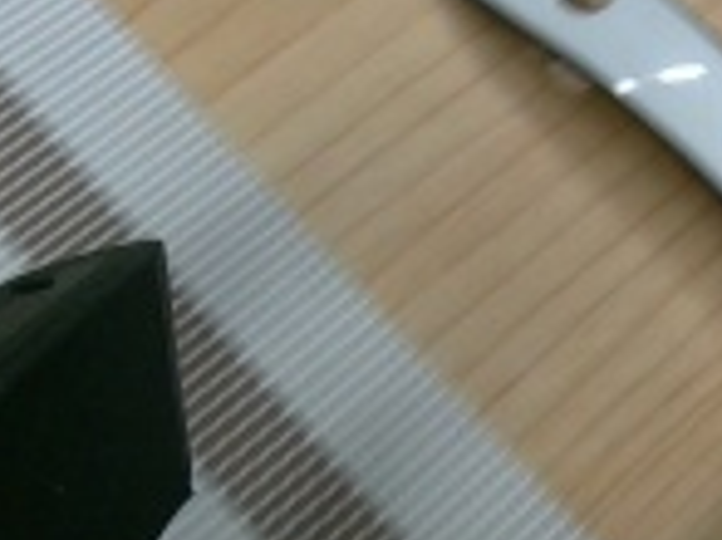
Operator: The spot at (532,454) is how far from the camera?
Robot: 12.0 cm.
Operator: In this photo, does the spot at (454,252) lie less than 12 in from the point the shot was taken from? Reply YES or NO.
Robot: YES.
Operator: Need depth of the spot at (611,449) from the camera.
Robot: 11.9 cm.
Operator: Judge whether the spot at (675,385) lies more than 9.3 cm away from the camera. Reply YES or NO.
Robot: YES.
